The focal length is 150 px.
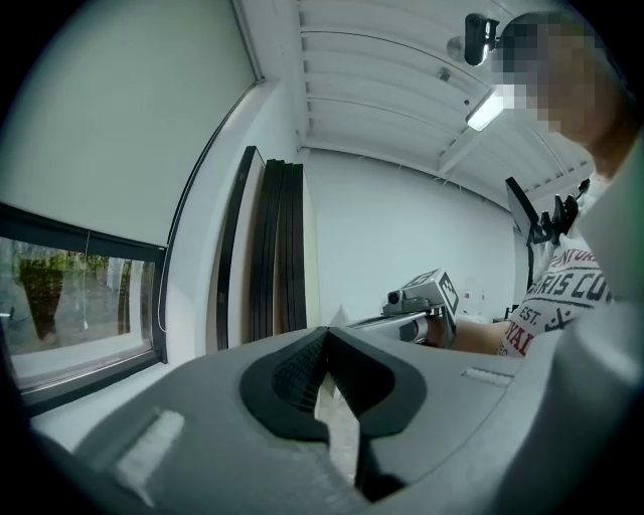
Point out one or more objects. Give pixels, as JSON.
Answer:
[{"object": "blind", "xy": [110, 132]}]

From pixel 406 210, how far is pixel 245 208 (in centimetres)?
175.5

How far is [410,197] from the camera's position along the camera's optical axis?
1727 millimetres

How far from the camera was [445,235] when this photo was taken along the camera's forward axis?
64.74 inches

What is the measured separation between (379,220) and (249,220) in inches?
55.46

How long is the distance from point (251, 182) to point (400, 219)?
1.624 meters

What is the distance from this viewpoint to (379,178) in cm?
176.7

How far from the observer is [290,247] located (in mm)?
774

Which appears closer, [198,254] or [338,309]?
[198,254]

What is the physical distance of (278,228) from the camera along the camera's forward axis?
0.787m

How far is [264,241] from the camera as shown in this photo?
77.3 centimetres

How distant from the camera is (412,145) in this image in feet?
4.955

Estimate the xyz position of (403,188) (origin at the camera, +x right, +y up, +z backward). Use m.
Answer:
(1.036, 0.860, -1.747)

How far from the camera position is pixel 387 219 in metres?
1.680

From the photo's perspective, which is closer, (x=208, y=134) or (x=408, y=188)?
(x=208, y=134)

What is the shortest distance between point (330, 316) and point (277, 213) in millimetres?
1192

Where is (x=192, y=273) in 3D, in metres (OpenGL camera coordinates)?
(-0.640, -0.091, -0.609)
